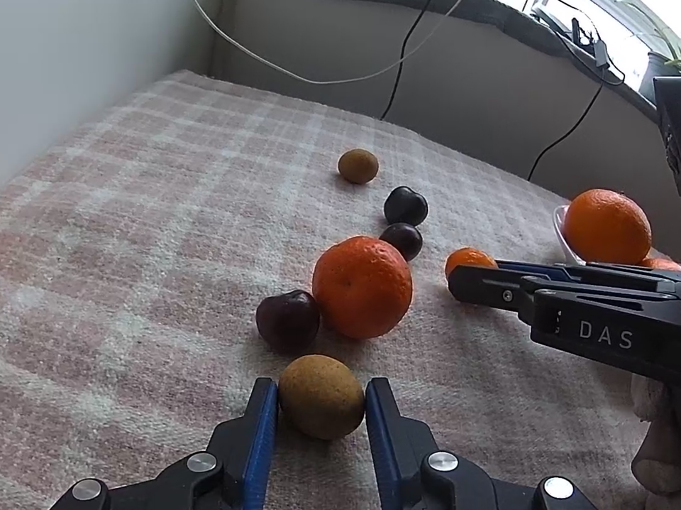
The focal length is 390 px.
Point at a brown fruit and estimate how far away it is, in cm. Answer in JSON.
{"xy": [322, 396], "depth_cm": 11.1}
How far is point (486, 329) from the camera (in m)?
0.19
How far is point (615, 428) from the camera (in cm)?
15.9
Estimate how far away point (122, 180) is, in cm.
19.7
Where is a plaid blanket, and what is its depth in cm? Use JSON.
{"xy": [110, 275], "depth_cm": 14.9}
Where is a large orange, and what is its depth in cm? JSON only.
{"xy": [361, 287], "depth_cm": 14.3}
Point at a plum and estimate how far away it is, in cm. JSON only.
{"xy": [287, 317], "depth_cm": 14.1}
